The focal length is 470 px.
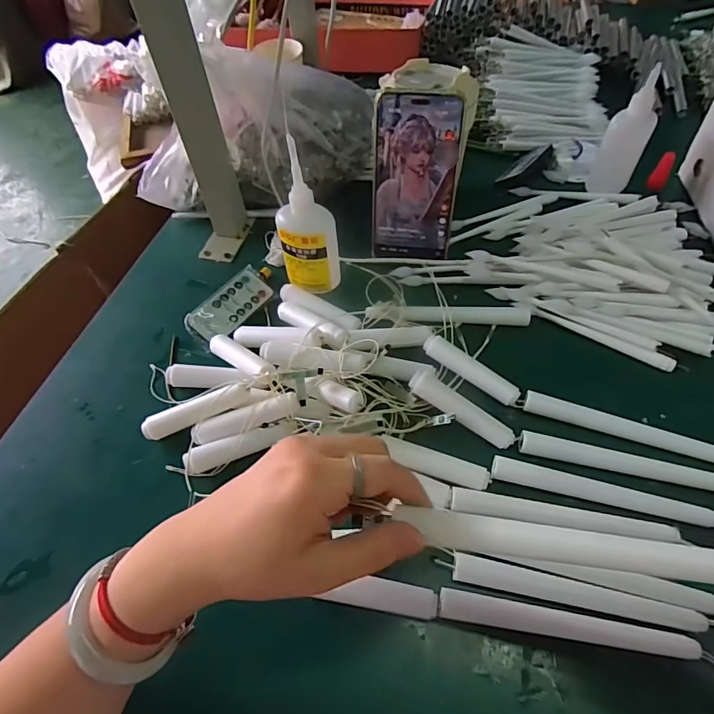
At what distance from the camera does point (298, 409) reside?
368 mm

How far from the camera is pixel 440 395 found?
37.5cm

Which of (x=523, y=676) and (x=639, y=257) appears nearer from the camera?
(x=523, y=676)

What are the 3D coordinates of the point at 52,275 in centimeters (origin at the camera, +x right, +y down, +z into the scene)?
(-54.2, -14.4, 83.0)

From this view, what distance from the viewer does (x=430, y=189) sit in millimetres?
443

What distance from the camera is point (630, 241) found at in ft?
1.48

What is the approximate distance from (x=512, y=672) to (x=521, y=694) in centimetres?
1.2

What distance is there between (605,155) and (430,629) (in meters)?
0.52

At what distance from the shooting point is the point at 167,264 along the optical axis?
0.52 meters

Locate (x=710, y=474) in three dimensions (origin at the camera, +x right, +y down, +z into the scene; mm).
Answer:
(261, 87, 344)

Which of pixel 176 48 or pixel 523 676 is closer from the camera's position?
pixel 523 676

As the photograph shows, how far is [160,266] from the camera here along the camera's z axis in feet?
1.70

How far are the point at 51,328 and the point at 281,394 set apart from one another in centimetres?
69.8

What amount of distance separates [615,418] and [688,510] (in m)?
0.08

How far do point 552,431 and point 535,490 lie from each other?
0.195 ft

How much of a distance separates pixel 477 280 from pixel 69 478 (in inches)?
15.86

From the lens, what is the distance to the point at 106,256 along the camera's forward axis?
36.40 inches

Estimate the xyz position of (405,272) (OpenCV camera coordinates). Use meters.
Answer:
(0.050, -0.088, 0.484)

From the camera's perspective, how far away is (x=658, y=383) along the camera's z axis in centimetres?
40.3

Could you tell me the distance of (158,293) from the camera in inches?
19.59

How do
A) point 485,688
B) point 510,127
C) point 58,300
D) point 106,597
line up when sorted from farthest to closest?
point 58,300, point 510,127, point 485,688, point 106,597

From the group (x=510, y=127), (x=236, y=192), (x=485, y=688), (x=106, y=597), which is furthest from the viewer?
(x=510, y=127)

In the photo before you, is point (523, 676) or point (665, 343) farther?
point (665, 343)
